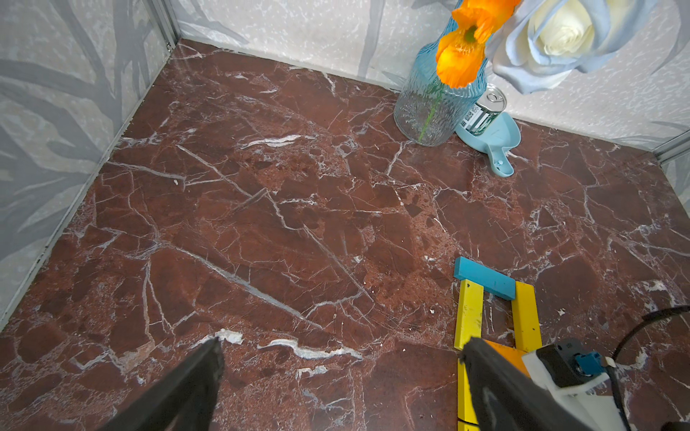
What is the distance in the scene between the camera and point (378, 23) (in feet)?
1.491

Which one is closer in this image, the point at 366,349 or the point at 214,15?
the point at 366,349

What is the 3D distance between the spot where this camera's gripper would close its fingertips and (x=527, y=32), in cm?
22.1

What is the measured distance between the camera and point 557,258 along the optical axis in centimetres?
41.7

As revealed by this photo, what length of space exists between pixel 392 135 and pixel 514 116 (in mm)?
343

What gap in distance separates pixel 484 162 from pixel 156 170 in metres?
0.565

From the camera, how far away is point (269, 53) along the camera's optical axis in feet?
1.667

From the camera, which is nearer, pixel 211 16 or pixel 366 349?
pixel 366 349

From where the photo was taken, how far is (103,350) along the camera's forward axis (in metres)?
0.256

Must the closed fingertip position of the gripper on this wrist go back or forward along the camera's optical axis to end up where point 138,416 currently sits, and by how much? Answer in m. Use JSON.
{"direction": "back", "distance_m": 0.035}

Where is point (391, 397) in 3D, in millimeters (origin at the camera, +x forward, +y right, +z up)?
(287, 57, -205)

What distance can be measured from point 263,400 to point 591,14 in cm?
40.4

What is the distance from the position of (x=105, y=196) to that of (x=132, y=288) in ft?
0.425

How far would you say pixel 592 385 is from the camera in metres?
0.206

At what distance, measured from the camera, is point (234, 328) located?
28.7 centimetres

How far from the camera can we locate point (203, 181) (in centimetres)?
35.3

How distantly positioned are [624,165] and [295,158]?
74.8cm

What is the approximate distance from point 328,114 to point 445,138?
22.6 cm

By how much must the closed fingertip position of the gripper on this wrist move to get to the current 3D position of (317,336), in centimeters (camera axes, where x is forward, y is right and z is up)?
(20.4, -3.2, -9.1)

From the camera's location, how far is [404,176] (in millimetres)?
425

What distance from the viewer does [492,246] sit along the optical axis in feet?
1.316

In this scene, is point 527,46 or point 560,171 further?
point 560,171

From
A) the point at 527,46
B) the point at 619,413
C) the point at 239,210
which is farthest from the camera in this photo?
the point at 239,210

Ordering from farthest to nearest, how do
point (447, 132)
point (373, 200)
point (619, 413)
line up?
point (447, 132) → point (373, 200) → point (619, 413)

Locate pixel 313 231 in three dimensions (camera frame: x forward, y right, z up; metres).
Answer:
(0.353, -0.043, -0.024)

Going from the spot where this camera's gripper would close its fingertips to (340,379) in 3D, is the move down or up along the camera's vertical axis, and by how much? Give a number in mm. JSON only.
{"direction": "down", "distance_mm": 133}

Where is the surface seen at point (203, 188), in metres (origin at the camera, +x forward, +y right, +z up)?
(0.349, -0.202, 0.035)
